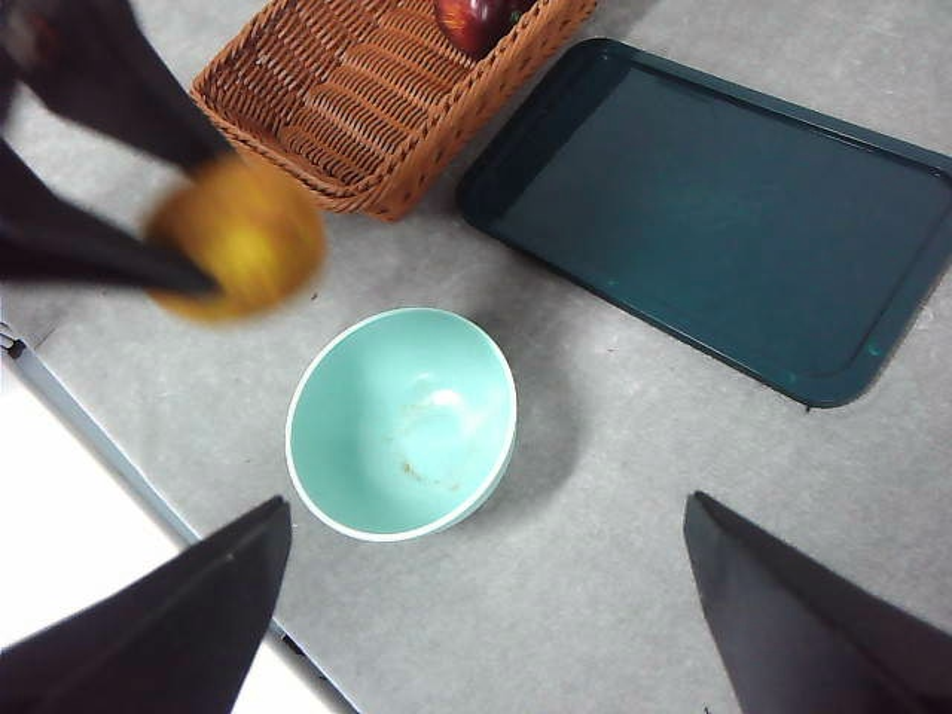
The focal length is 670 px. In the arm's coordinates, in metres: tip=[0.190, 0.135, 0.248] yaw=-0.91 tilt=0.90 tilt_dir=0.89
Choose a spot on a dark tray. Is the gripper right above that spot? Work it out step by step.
Dark tray: pixel (714, 208)
Spot straight below the gripper: (620, 640)
Gap right in the image ≈ 0.076 m
Gap up in the image ≈ 0.230 m
Image right, in the arm's axes = (cos(yaw), sin(yaw)) = (cos(-0.91), sin(-0.91)) = (0.614, -0.790)
Image up, in the arm's axes = (-sin(yaw), cos(yaw)) = (0.790, 0.614)
Move = gap right · image right + gap up · image up = 0.076 · (0.614, -0.790) + 0.230 · (0.790, 0.614) = (0.228, 0.081) m
Goal = tip + move = (0.190, 0.135) + (0.228, 0.081) = (0.418, 0.216) m
Distance to move = √(0.228² + 0.081²) = 0.242 m
Lined up (within 0.02 m)? 0.242 ≥ 0.02, so no
